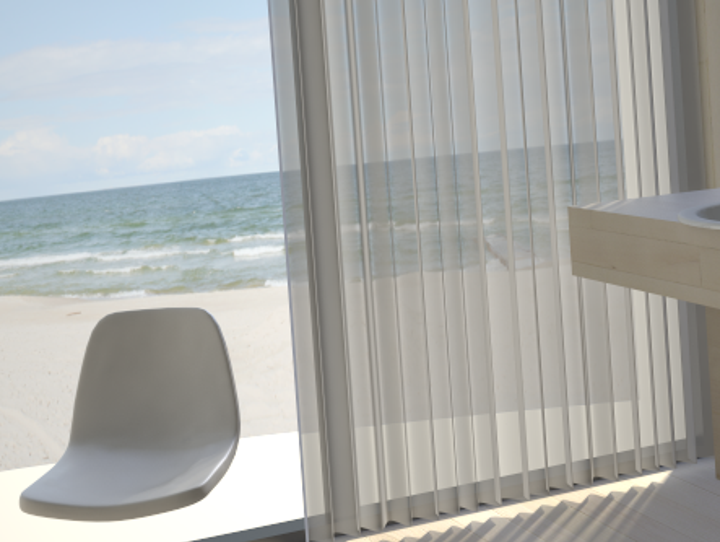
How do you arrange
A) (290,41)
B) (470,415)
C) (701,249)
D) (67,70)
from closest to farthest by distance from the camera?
1. (701,249)
2. (290,41)
3. (470,415)
4. (67,70)

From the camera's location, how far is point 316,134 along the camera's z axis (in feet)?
11.4

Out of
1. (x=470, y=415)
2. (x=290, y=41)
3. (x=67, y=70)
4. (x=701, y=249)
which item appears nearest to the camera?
(x=701, y=249)

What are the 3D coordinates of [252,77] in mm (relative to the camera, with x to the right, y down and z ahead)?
(-1017, -1829, 13613)

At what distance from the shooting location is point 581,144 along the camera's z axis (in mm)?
3753

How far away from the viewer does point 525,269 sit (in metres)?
3.70

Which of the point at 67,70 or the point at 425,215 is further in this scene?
the point at 67,70

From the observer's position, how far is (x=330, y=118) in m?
3.45

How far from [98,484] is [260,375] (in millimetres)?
11075

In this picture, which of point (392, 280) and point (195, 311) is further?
point (392, 280)

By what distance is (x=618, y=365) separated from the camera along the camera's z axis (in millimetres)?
3851

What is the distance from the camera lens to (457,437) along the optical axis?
3720mm

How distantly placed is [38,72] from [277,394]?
12.3ft

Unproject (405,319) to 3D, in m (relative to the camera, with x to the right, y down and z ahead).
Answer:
(0.11, 0.12, 3.63)

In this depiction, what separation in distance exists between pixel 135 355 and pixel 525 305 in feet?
3.44

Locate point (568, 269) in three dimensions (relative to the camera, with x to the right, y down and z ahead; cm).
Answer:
(54, 0, 376)

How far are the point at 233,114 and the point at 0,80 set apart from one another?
2.11 meters

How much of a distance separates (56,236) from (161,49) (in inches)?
77.4

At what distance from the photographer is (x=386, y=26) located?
3.52 meters

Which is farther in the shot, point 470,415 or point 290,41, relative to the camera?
point 470,415

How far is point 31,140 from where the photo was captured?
13336 millimetres

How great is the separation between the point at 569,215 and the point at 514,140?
24 cm

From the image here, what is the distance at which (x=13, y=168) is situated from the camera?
13330 mm
